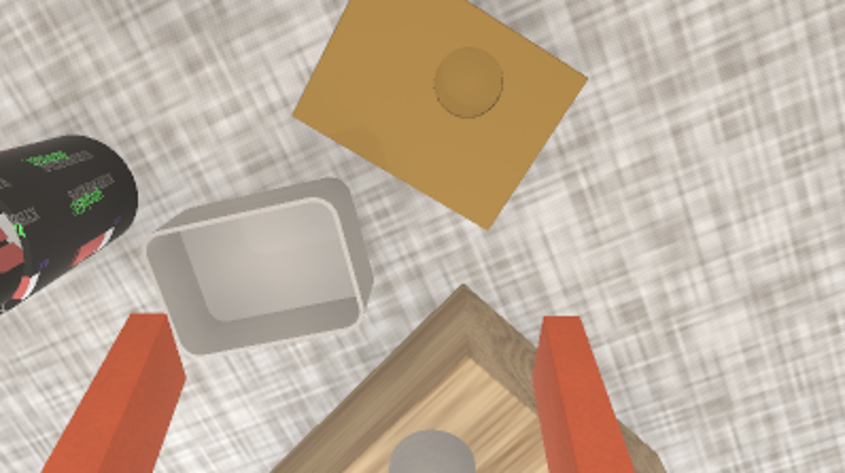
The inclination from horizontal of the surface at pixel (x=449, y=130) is 0°.
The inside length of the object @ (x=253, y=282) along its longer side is 8.4 cm.
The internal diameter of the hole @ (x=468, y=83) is 2.9 cm.
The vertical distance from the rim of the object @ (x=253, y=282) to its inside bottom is 3.8 cm.
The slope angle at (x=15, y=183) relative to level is 90°.
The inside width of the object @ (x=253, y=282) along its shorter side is 5.8 cm.
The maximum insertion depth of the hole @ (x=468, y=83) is 0.4 cm.
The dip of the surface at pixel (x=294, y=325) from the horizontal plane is 90°.
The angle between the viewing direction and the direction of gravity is 17°.
